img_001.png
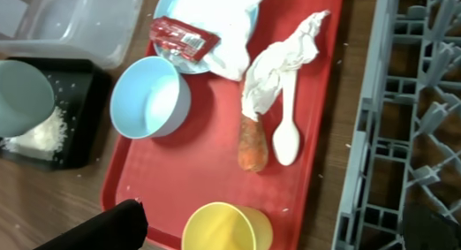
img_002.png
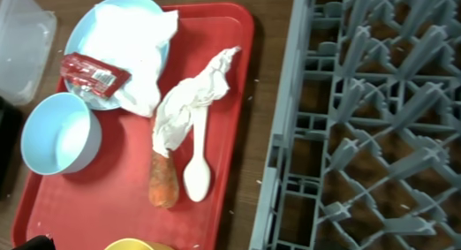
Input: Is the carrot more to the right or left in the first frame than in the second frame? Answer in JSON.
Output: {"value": "right"}
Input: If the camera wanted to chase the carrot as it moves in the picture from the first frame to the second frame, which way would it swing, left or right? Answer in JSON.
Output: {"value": "left"}
